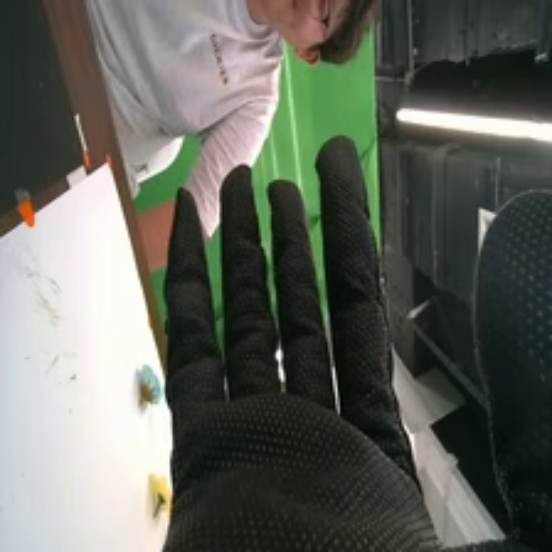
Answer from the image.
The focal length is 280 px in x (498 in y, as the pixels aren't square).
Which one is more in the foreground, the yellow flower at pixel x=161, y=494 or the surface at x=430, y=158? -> the yellow flower at pixel x=161, y=494
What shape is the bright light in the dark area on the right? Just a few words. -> A long, straight bar
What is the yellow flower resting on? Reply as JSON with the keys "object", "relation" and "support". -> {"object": "yellow flower", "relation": "on", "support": "white surface"}
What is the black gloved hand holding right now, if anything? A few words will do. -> Nothing, it is empty
